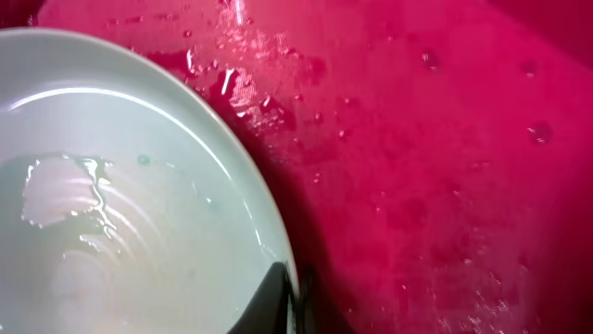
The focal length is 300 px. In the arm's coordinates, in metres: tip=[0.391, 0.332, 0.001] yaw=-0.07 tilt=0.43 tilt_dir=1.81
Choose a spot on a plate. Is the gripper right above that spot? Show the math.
Plate: pixel (145, 240)
Where the gripper would land: (295, 271)
Gap right in the picture ≈ -0.054 m
Gap up in the picture ≈ 0.007 m
Picture right, in the arm's axes = (cos(yaw), sin(yaw)) = (cos(-0.07), sin(-0.07)) = (0.998, -0.070)
Picture up, in the arm's axes = (-sin(yaw), cos(yaw)) = (0.070, 0.998)
Move = gap right × picture right + gap up × picture up = -0.054 × (0.998, -0.070) + 0.007 × (0.070, 0.998) = (-0.053, 0.011) m
Goal = tip + move = (0.391, 0.332) + (-0.053, 0.011) = (0.338, 0.343) m
Length of the move = √((-0.053)² + 0.011²) = 0.054 m
Lined up (within 0.02 m)? 0.054 ≥ 0.02, so no
